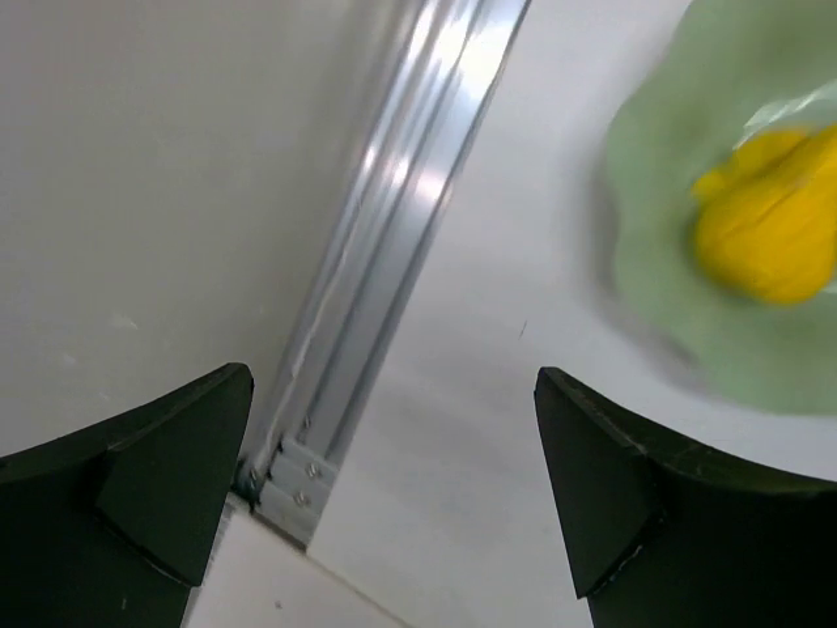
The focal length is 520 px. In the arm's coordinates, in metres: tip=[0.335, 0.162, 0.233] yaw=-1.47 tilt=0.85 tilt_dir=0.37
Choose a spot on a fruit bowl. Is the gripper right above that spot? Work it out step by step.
Fruit bowl: pixel (748, 66)
Going straight down, the gripper lands at: (493, 322)
Gap right in the image ≈ 0.136 m
Gap up in the image ≈ 0.140 m
Image right, in the arm's axes = (cos(yaw), sin(yaw)) = (cos(-1.47), sin(-1.47)) = (0.101, -0.995)
Image up, in the arm's axes = (-sin(yaw), cos(yaw)) = (0.995, 0.101)
Move = gap right * image right + gap up * image up = 0.136 * (0.101, -0.995) + 0.140 * (0.995, 0.101) = (0.153, -0.121) m
Goal = tip + move = (0.335, 0.162) + (0.153, -0.121) = (0.488, 0.041) m
Length of the move = sqrt(0.153^2 + (-0.121)^2) = 0.195 m
Lined up (within 0.02 m)? 0.195 >= 0.02, so no
